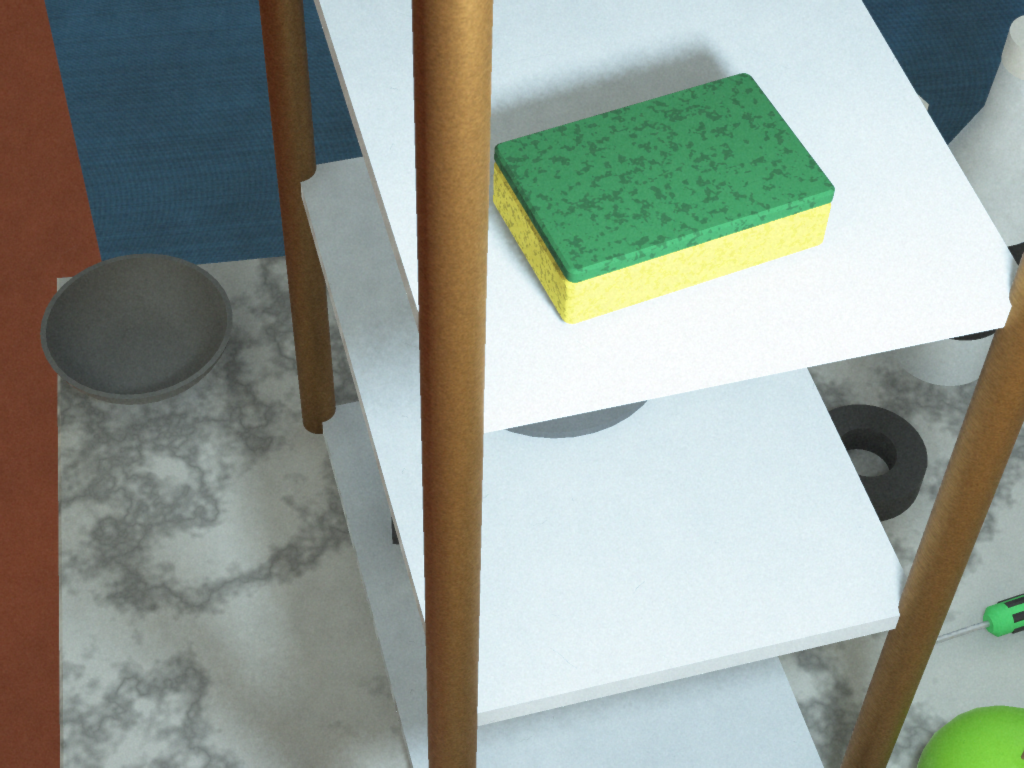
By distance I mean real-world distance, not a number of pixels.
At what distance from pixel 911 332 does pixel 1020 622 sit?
406 millimetres

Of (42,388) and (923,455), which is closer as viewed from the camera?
(923,455)

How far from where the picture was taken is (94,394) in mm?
988

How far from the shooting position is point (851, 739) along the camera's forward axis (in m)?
0.81

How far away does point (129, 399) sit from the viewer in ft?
3.24

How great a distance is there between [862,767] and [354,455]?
324 millimetres

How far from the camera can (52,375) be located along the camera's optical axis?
1898 mm

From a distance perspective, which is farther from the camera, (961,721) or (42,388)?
(42,388)

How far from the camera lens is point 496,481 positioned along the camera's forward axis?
2.487 feet

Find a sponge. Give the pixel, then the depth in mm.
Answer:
(660, 196), 569 mm

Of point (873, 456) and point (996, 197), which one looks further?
point (873, 456)

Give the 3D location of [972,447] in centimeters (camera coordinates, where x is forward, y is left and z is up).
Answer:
(63.1, -15.6, -2.2)

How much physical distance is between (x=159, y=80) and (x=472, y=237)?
90.8 centimetres

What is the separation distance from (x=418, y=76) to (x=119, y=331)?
0.65m

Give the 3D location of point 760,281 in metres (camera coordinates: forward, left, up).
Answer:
(0.583, -0.078, 0.032)

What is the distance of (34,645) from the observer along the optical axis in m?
1.70

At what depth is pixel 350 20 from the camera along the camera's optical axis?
655 millimetres

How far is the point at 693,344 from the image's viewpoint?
566 millimetres
